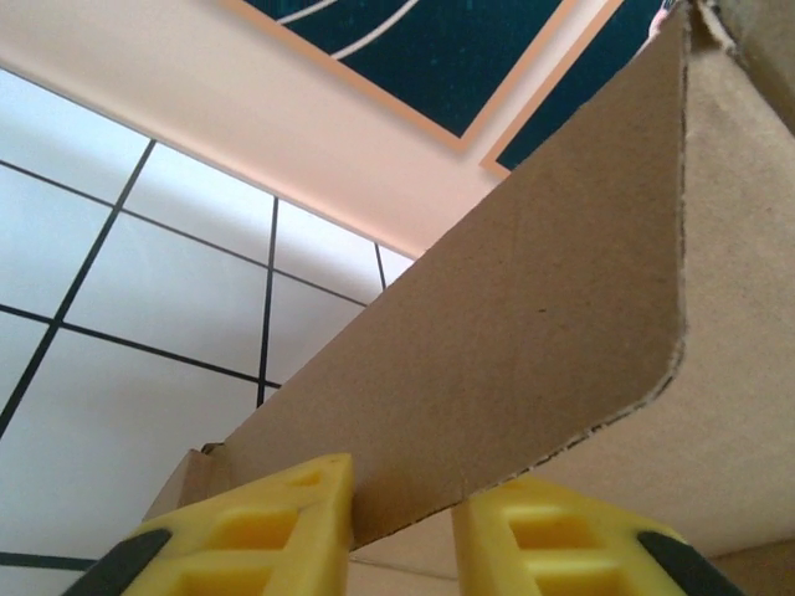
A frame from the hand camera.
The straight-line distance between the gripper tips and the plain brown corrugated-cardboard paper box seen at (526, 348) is 0.040 metres.
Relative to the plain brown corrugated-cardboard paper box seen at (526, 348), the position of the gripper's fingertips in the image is lower.
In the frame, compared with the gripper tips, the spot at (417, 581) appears lower.
